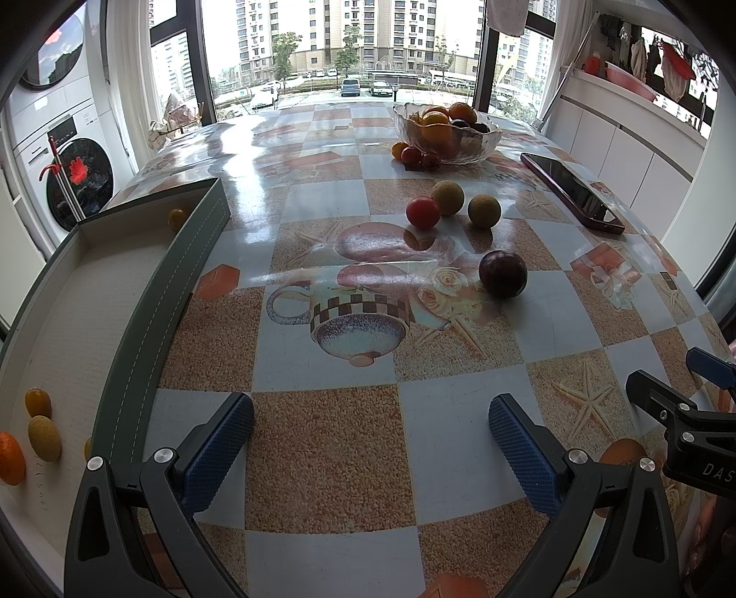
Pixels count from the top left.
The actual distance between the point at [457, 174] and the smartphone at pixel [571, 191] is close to 13.9cm.
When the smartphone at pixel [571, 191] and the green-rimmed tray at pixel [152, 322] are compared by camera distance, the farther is the smartphone.
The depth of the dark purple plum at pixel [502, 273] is 13.5cm.
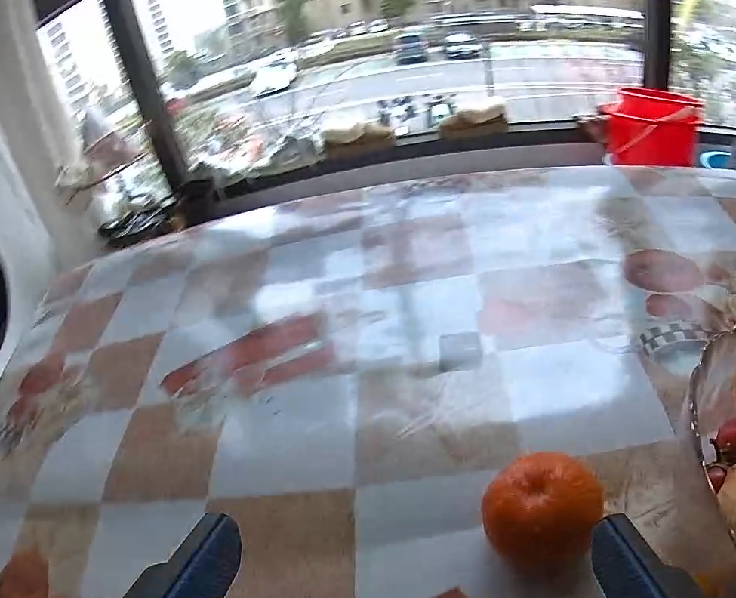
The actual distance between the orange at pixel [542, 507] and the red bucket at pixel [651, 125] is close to 135.6cm.
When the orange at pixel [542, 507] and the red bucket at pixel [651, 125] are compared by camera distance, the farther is the red bucket.
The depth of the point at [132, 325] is 30.4cm.
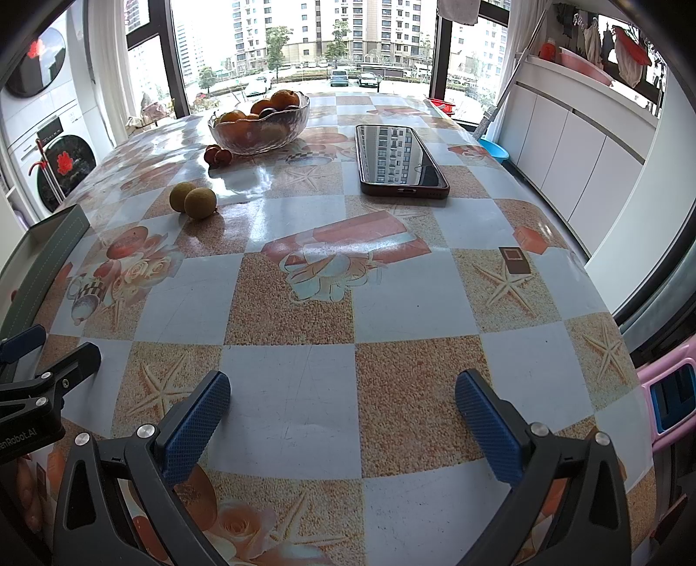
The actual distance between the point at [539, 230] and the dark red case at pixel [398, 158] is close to 14.2cm.
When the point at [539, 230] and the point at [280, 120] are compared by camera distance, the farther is the point at [280, 120].
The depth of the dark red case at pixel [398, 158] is 22.0cm.
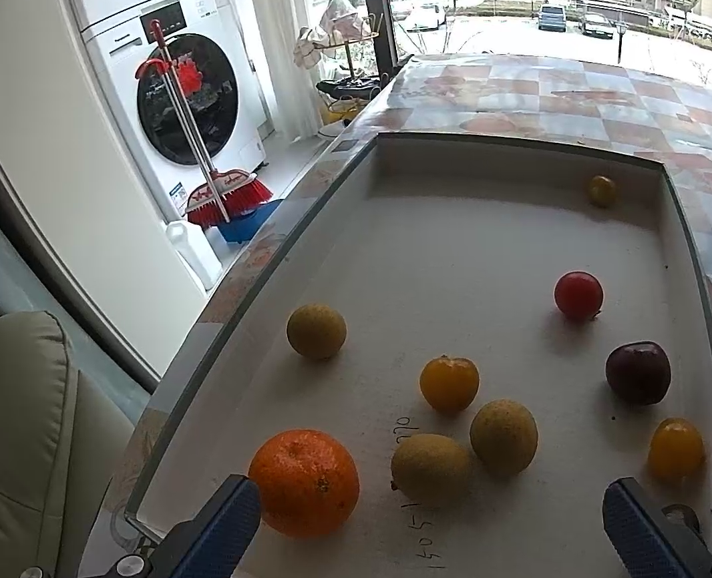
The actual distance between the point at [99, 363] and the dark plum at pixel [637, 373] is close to 94.4cm.
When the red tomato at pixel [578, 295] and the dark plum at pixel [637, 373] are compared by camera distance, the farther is the red tomato.
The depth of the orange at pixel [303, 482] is 11.6cm.
